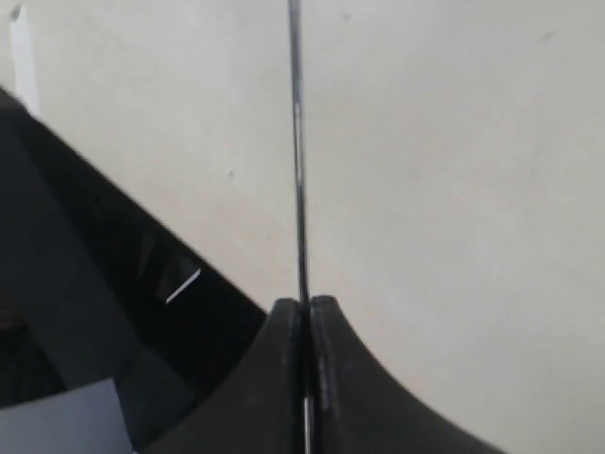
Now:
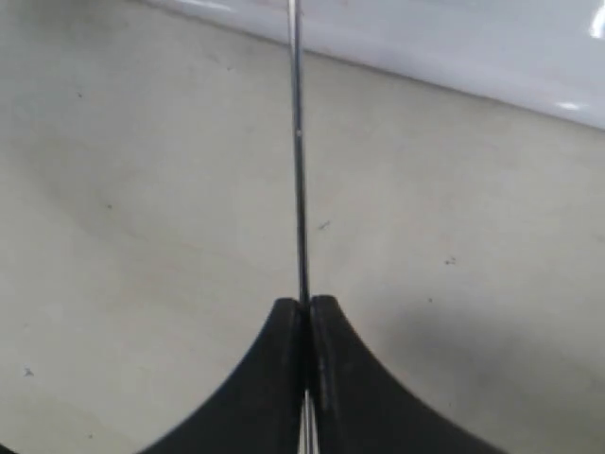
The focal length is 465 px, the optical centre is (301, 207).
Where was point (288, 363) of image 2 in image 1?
on the gripper
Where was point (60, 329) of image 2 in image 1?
[268, 136]
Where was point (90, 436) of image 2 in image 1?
[268, 237]
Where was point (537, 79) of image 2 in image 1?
out of view
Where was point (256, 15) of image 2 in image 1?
out of view
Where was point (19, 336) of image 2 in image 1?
[231, 141]
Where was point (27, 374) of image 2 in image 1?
[229, 176]
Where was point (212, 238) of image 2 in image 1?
[430, 53]
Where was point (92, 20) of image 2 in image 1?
out of view
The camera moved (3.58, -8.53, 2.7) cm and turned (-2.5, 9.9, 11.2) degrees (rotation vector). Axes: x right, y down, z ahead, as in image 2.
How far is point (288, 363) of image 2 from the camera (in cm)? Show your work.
Same point in image 1: it moves with the camera, so can't triangulate
Depth by eye ≈ 8.5 cm
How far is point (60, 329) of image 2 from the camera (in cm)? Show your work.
Same point in image 1: (268, 136)
Lens distortion: small
Without the rotation = (268, 136) rotated by (2.5, -9.9, -11.2) degrees = (169, 129)
Shift in y = 129 − 329 = -200 px
Pixels from centre = 129 − 207 = -78 px
Depth = (focal length × move down − pixels from centre × move ahead) ÷ shift = (465 × (-8.53) − (-78) × 2.7) ÷ (-200) = (-3966.45 − (-210.6)) ÷ (-200) = -3755.85 ÷ (-200) = 18.8 cm
